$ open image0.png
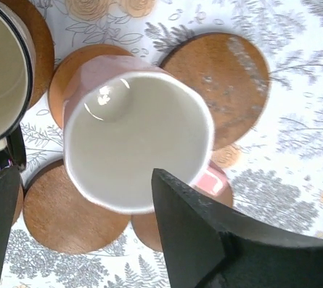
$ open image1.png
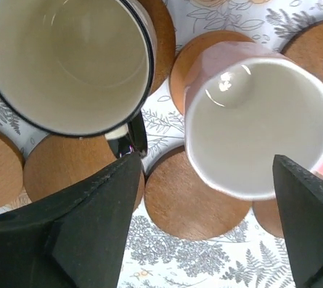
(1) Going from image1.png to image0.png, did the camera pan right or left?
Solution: Right
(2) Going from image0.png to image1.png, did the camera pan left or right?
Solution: Left
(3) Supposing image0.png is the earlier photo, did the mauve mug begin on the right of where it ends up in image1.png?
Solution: No
